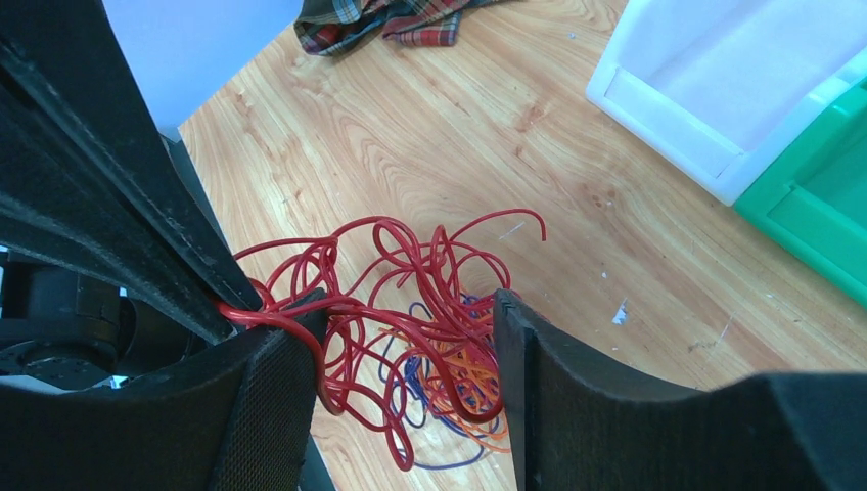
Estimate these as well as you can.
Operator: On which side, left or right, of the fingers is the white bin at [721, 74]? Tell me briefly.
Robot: Looks like right.
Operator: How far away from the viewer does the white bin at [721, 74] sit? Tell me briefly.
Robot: Somewhere near 302mm.
